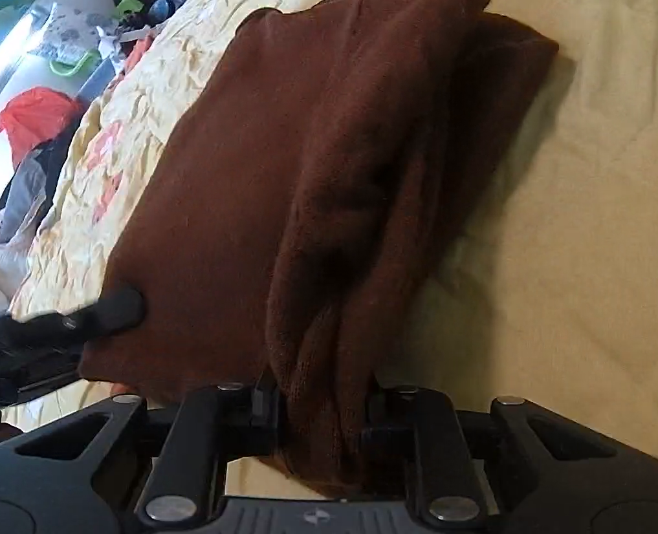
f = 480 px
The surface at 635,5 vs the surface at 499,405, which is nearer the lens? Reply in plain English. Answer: The surface at 499,405, I think.
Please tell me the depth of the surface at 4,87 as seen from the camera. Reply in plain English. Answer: I'd estimate 1947 mm.
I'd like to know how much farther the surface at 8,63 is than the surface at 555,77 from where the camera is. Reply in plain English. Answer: The gap is 1821 mm.
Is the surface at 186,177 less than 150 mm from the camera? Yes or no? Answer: no
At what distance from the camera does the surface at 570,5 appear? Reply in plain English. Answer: Close to 157 mm.
